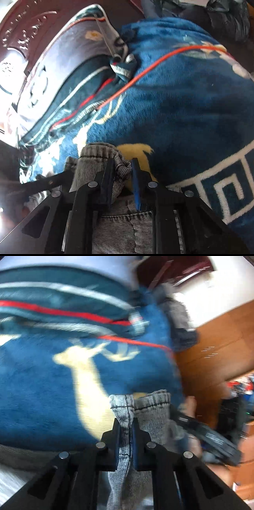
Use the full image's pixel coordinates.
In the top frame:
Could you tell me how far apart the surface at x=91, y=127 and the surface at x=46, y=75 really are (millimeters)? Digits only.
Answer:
276
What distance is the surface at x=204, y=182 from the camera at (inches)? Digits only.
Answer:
3.4
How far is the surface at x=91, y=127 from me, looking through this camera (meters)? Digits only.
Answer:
0.230
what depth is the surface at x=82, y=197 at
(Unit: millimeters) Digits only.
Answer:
61
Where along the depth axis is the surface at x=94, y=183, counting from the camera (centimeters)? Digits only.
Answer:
7.6
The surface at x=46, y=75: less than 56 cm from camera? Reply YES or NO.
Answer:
YES
